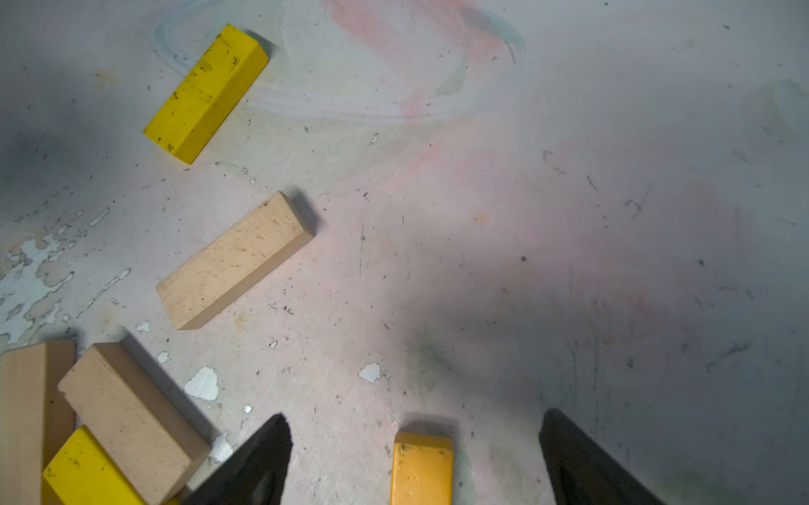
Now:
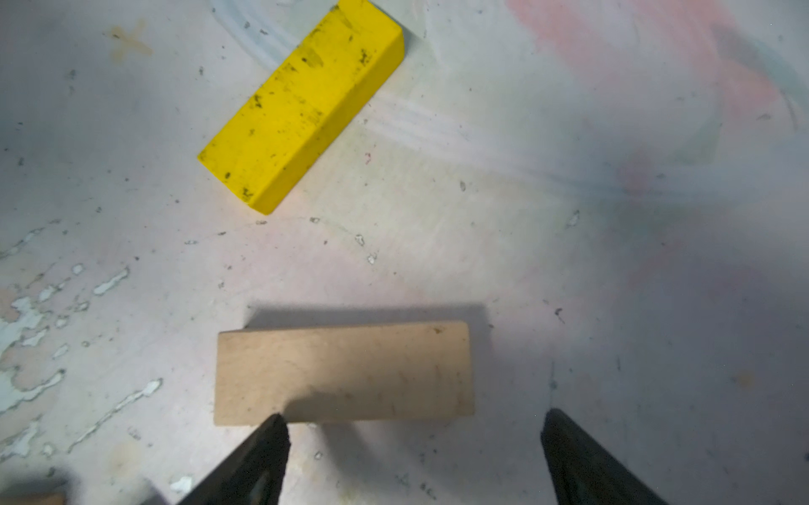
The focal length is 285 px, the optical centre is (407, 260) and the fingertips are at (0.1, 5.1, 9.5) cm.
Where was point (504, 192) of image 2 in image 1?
[332, 129]
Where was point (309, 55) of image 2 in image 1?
[204, 65]
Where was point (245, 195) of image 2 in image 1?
[169, 148]
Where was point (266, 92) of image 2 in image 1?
[180, 89]
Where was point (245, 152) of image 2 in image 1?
[168, 125]
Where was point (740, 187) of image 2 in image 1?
[479, 103]
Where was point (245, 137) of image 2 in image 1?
[169, 116]
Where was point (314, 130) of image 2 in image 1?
[208, 106]
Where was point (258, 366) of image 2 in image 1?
[185, 252]
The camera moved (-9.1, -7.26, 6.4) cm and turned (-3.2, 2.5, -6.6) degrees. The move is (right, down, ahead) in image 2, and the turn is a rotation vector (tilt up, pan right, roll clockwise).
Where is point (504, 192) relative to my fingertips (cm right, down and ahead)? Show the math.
Match in image 1: (332, 129)
Lens distortion: small
Corrected for the turn = (332, 129) rotated by (3.2, -2.5, 6.6) degrees = (333, 99)
Parallax in x = 333 - 504 = -171 px
Pixels from centre = 333 - 407 = -74 px
Depth = (focal length × move right - pixels from centre × move ahead) / parallax = (285 × (-9.1) - (-74) × 6.4) / (-171) = (-2593.5 - (-473.6)) / (-171) = -2119.9 / (-171) = 12.4 cm
Right of the camera ≈ 4.3 cm
Down from the camera ≈ -2.8 cm
From the fingertips = (right, down, depth) - fingertips = (4.3, -2.8, 12.4) - (0.1, 5.1, 9.5) = (4.2, -7.9, 2.9) cm
Would the fingertips close on that exact spot? no
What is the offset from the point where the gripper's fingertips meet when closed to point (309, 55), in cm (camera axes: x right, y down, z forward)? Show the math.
Match in image 1: (204, 65)
Lens distortion: small
Corrected for the turn = (204, 65) rotated by (3.2, -2.5, 6.6) degrees = (202, 9)
Parallax in x = 202 - 309 = -107 px
Pixels from centre = 202 - 407 = -205 px
Depth = (focal length × move right - pixels from centre × move ahead) / parallax = (285 × (-9.1) - (-205) × 6.4) / (-107) = (-2593.5 - (-1312)) / (-107) = -1281.5 / (-107) = 12.0 cm
Right of the camera ≈ -4.2 cm
Down from the camera ≈ -8.1 cm
From the fingertips = (right, down, depth) - fingertips = (-4.2, -8.1, 12.0) - (0.1, 5.1, 9.5) = (-4.3, -13.2, 2.5) cm
Would the fingertips close on that exact spot? no
